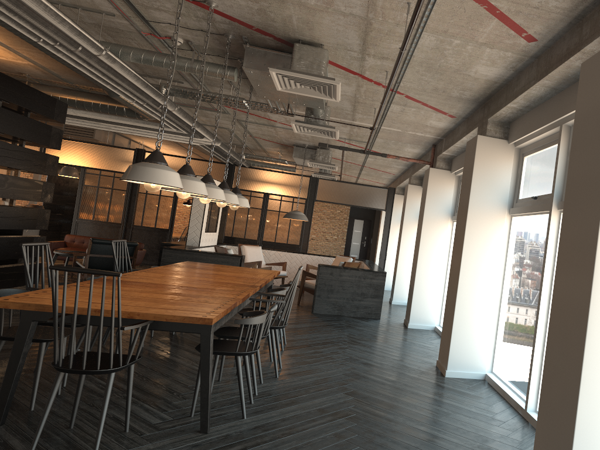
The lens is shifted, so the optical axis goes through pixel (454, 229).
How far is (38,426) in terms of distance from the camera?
2682 millimetres

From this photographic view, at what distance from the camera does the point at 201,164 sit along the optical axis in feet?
38.3

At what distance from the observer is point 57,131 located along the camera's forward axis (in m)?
6.90

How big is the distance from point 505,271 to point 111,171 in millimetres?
10342

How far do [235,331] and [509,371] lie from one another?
2.63 m

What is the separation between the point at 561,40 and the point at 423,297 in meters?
5.19

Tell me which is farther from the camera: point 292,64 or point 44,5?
point 292,64

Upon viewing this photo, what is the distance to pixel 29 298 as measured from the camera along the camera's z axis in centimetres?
284

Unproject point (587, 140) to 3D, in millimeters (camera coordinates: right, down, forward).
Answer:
(788, -529, 2898)

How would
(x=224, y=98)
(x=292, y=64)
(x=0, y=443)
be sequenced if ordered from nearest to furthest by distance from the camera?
(x=0, y=443), (x=292, y=64), (x=224, y=98)

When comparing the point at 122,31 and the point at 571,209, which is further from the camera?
the point at 122,31

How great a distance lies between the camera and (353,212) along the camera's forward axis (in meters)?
19.7

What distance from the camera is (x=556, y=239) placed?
14.2 feet

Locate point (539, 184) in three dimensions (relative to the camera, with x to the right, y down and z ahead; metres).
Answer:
(0.86, -0.46, 4.96)

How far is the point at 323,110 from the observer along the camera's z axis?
20.7 ft

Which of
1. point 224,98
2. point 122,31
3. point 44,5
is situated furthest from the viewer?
point 224,98

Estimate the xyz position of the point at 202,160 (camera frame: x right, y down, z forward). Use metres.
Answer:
(-6.03, -1.66, 11.64)

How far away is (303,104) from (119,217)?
30.3ft

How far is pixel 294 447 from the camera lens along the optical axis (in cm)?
312

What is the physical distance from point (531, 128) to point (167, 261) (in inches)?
244

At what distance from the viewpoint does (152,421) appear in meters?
3.24

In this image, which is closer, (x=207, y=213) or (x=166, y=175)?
(x=166, y=175)

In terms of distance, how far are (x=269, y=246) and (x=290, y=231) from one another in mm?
662
